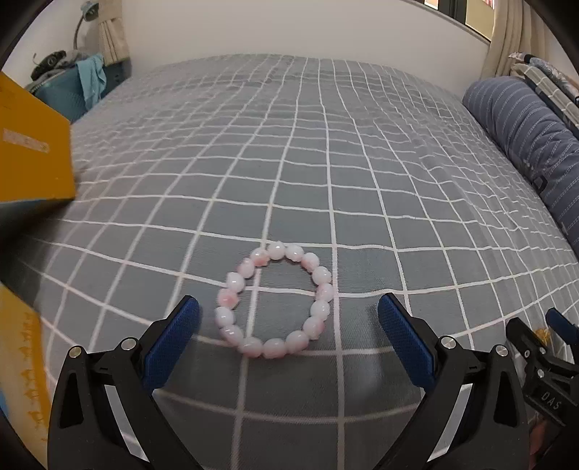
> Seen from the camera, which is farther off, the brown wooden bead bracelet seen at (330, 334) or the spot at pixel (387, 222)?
This image doesn't seem to have a brown wooden bead bracelet in it.
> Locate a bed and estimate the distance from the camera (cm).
(326, 145), 27cm
